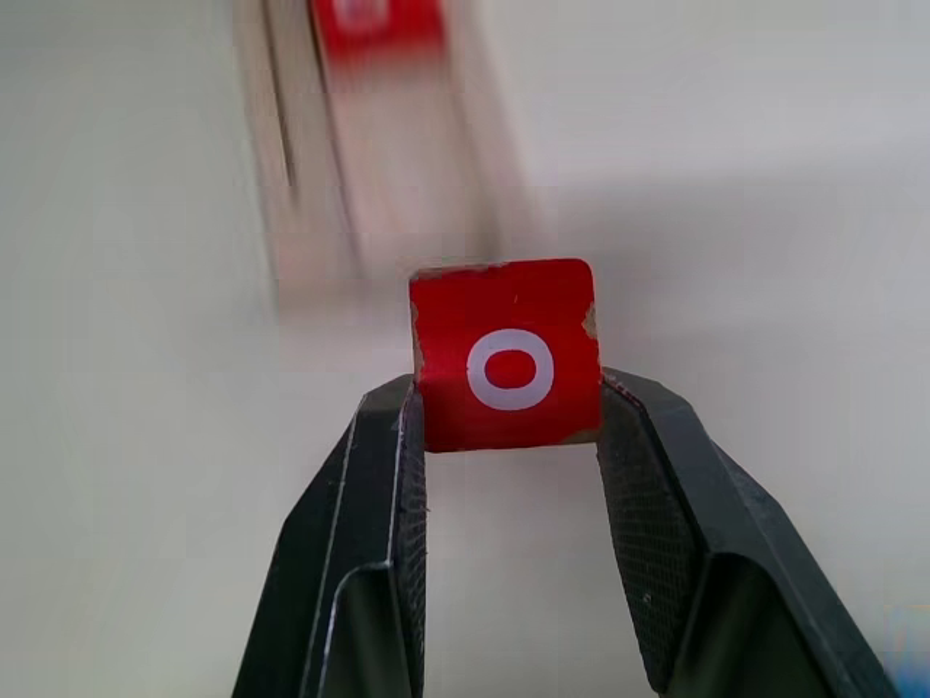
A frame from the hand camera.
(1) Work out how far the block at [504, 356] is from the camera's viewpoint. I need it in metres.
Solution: 0.093
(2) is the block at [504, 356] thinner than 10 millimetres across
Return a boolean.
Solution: False
